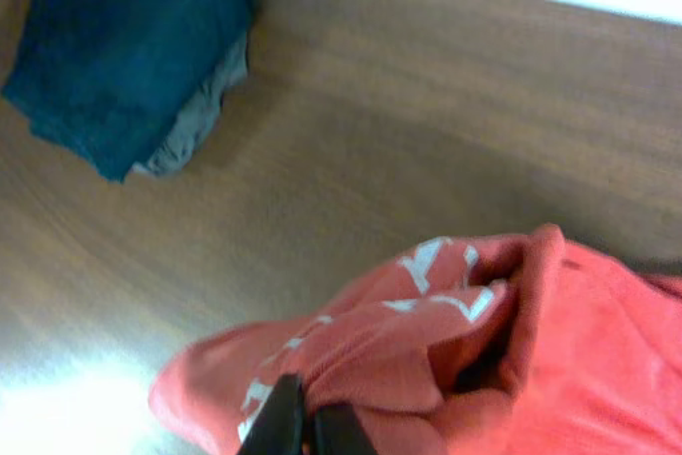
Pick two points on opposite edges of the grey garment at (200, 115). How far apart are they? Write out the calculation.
Real size ≈ 15.9 cm
Edges: (152, 174), (246, 59)
Apparent size = √((246 - 152)² + (174 - 59)²) = 149 px
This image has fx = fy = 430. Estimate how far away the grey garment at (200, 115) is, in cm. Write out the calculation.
Distance = focal length × real size / apparent size = 430 × 15.9 / 149 = 45.9 cm
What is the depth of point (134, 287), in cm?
45.4
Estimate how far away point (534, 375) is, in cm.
28.7
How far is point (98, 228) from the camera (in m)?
0.490
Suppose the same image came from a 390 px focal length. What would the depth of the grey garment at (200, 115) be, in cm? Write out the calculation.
Distance = focal length × real size / apparent size = 390 × 15.9 / 149 = 41.6 cm
